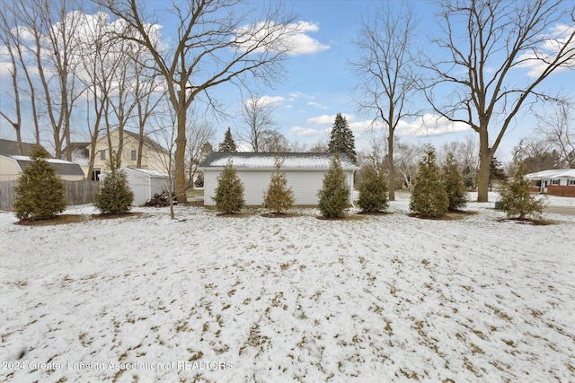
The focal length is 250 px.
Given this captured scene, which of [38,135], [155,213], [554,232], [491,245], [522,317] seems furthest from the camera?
[38,135]

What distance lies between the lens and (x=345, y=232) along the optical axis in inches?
295

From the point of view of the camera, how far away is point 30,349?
2.78 metres

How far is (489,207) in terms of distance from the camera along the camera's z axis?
43.5ft

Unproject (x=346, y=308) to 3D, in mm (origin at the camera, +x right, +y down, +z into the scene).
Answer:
(836, 1658, 3486)

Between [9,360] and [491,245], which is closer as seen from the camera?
[9,360]

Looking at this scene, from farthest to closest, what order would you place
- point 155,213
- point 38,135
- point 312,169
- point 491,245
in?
point 38,135 → point 312,169 → point 155,213 → point 491,245

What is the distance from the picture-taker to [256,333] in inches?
119

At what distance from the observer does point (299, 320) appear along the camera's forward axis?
10.6 feet

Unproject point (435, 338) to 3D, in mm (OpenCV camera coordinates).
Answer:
(1773, 1767, 2945)

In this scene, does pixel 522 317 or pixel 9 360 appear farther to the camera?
pixel 522 317

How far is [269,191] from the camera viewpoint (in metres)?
10.5

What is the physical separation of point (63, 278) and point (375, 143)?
3726 centimetres

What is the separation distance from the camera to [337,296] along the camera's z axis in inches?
148

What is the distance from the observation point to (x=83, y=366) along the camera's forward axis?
256 cm

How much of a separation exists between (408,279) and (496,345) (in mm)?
1505

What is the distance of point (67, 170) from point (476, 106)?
27.8 meters

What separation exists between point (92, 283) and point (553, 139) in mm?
46517

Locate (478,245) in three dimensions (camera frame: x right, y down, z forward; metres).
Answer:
(4.76, 1.34, 6.12)

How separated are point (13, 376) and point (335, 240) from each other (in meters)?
5.75

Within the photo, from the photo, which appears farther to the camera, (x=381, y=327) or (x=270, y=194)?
(x=270, y=194)

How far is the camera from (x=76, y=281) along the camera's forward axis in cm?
434

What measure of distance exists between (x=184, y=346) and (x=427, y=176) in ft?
34.0
